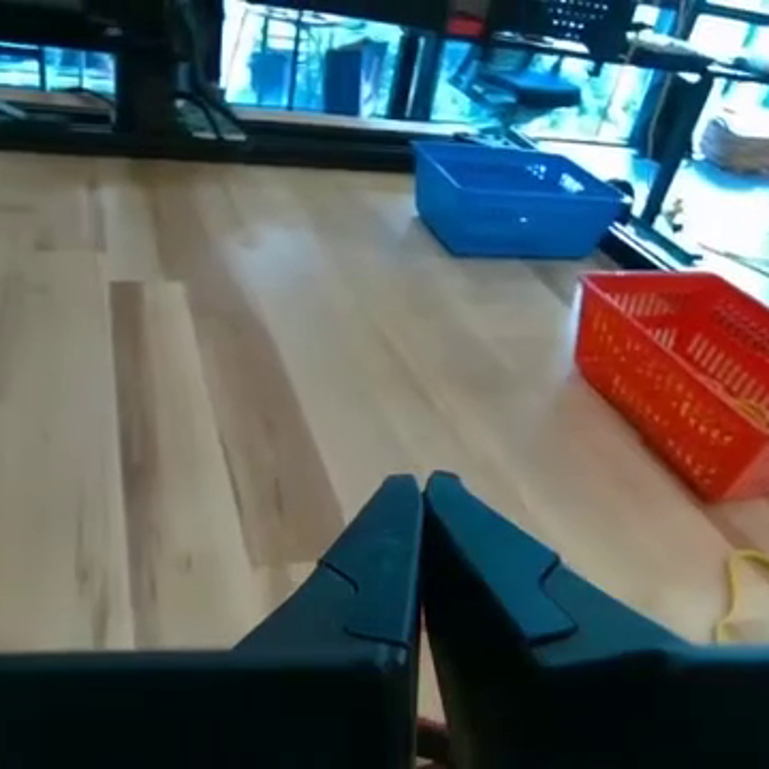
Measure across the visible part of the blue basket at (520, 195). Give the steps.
Physical size ≈ 16.3 cm
Edges: (416, 195), (623, 201)
Size in pixels = √((623 - 416)² + (201 - 195)²) = 207 px
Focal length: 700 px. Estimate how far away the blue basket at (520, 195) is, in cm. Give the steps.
Distance = focal length × physical size / size in pixels = 700 × 16.3 / 207 = 55.1 cm
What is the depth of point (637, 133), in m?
3.742
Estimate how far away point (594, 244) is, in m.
0.566
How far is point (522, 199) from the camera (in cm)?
51.6
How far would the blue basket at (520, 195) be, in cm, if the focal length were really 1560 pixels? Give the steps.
Distance = focal length × physical size / size in pixels = 1560 × 16.3 / 207 = 122.8 cm
